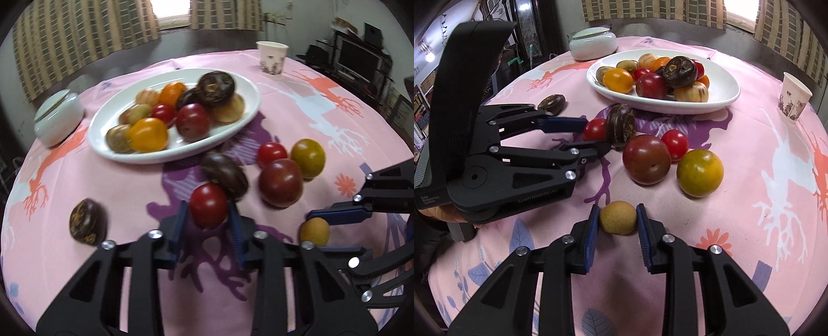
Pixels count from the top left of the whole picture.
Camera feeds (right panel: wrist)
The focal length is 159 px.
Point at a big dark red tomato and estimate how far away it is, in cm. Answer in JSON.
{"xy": [645, 159], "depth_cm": 11.5}
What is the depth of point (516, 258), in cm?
5.6
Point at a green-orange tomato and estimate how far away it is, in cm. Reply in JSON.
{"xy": [700, 172], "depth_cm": 10.5}
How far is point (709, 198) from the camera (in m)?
0.12
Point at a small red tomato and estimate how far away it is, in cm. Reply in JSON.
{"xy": [675, 144], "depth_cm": 13.1}
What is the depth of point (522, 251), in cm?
6.1
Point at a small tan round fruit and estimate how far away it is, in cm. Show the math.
Pixel: (618, 217)
Endpoints: (618, 200), (618, 235)
Span in pixels = 235 - 200 = 35 px
Physical span ~ 2.5 cm
Distance from the camera = focal length * physical span / span in pixels = 159 * 2.5 / 35 = 11.4 cm
